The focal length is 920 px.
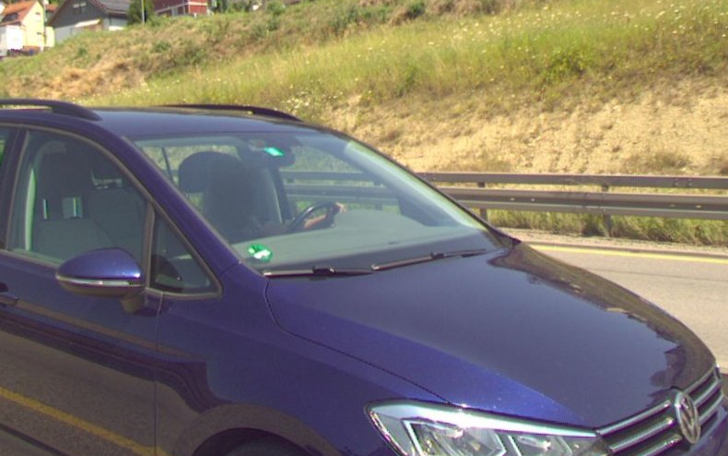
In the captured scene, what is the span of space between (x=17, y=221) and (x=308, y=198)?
2.09 metres

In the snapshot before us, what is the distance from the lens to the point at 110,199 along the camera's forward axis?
470cm

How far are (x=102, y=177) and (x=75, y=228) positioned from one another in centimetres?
109

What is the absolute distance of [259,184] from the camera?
15.0ft

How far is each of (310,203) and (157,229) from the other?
99 cm

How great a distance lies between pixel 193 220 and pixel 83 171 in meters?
0.67

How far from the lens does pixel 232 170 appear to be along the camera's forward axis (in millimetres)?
4601

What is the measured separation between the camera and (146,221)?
4863 mm

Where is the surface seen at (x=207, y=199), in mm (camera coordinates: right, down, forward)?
(-793, -140, 4595)

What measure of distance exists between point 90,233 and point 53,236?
228mm

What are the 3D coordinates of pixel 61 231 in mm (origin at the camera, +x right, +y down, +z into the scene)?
(-1912, 17, 5717)

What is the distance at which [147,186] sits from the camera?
5.04 meters

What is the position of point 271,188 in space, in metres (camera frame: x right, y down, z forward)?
(-0.46, -0.19, 4.52)

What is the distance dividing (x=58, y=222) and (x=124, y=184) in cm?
111

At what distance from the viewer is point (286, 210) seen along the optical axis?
4515 millimetres

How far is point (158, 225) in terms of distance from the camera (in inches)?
190

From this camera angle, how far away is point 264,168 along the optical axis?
457 centimetres

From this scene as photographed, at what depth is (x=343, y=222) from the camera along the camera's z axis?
4317 millimetres
